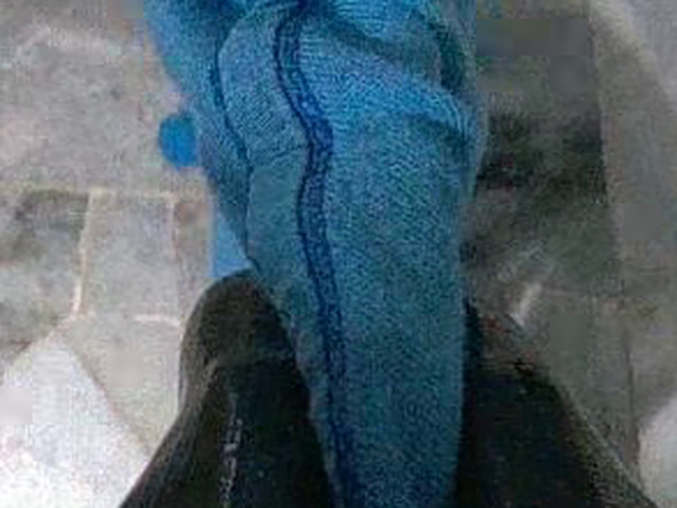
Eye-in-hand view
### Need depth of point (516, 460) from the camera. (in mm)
Estimated at 64 millimeters.

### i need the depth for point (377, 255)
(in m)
Estimated at 0.075 meters.

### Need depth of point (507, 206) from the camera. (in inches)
Around 25.9 inches.

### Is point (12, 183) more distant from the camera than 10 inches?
yes

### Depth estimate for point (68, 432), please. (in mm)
636 millimeters or so.

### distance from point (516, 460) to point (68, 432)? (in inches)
roughly 24.2 inches

